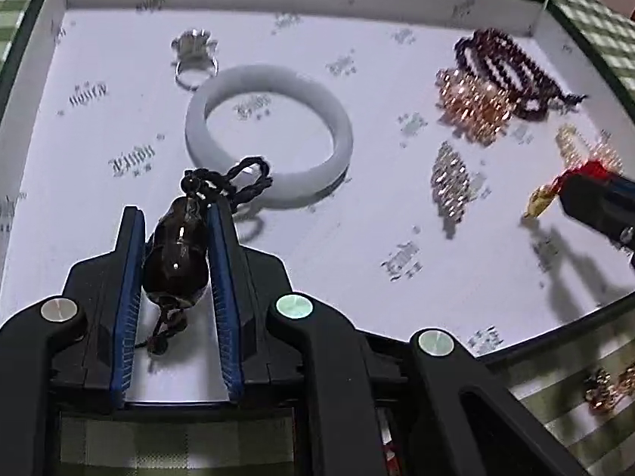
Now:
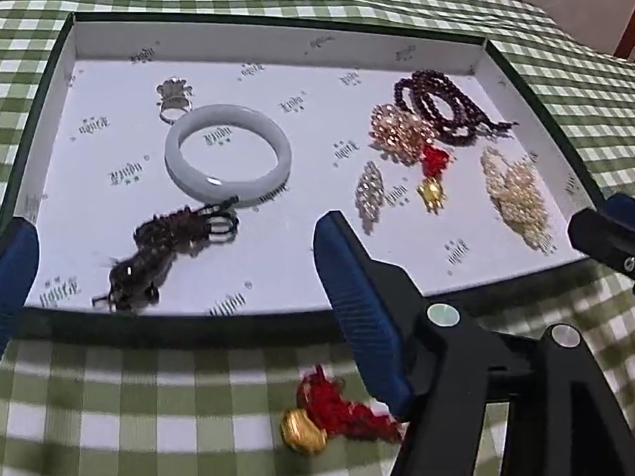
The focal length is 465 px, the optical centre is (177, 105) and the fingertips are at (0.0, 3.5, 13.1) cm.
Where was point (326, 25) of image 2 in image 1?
out of view
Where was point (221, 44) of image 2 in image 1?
out of view
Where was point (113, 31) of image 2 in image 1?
out of view
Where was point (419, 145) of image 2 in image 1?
[494, 120]
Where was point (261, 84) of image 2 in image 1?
[299, 40]
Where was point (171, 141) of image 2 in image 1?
[195, 114]
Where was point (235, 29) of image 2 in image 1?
out of view
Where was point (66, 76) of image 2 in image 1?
[54, 30]
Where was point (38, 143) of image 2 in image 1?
[13, 122]
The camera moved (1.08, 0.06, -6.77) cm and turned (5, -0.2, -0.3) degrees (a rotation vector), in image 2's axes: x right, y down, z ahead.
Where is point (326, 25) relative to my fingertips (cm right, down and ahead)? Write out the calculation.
Same point in image 1: out of view, so can't triangulate
Depth by eye ~ 31.8 cm
Right of the camera ~ 10.7 cm
Down from the camera ~ -5.7 cm
From the fingertips = (right, down, depth) - fingertips = (10.7, -5.7, 31.8) - (0.0, 3.5, 13.1) = (10.7, -9.2, 18.7) cm
Between the fingers? no
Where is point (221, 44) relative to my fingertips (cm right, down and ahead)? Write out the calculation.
Same point in image 1: out of view, so can't triangulate
Depth by eye ~ 32.3 cm
Right of the camera = (x - centre x) * depth / focal length = (221 - 177) * 32.3 / 465 = 3.1 cm
Down from the camera = (y - centre y) * depth / focal length = (44 - 105) * 32.3 / 465 = -4.2 cm
From the fingertips = (right, down, depth) - fingertips = (3.1, -4.2, 32.3) - (0.0, 3.5, 13.1) = (3.1, -7.7, 19.2) cm
Between the fingers? no
